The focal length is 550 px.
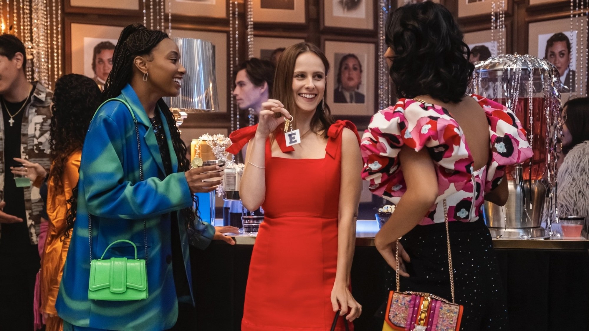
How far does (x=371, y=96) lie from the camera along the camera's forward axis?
17.9 ft

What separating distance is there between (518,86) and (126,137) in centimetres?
176

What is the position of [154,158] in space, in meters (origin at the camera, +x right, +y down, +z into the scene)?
(-0.50, -0.03, 1.97)

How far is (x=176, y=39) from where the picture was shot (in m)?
3.10

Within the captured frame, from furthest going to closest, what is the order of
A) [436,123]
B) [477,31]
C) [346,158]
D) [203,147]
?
[477,31] → [203,147] → [346,158] → [436,123]

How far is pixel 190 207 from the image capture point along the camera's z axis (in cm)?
228

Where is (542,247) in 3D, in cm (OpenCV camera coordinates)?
(107, 36, 238)

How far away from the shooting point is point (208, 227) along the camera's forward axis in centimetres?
250

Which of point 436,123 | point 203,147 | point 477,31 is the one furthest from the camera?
point 477,31

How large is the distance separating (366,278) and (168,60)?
4.43ft

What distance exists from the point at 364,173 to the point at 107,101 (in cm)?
96

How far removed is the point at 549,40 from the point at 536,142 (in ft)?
8.08

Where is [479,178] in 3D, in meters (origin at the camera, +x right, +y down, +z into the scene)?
(0.55, 0.04, 1.63)

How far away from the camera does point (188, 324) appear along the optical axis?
2656 mm

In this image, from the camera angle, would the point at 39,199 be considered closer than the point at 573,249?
No

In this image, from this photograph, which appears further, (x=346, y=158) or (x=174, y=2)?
(x=174, y=2)

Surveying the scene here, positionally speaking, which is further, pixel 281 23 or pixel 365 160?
pixel 281 23

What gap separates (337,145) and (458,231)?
595 millimetres

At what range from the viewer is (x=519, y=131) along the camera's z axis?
5.56 ft

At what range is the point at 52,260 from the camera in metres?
2.74

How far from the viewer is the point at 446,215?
1.57m

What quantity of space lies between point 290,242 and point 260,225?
7.0 inches

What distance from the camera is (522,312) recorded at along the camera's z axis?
2.39m
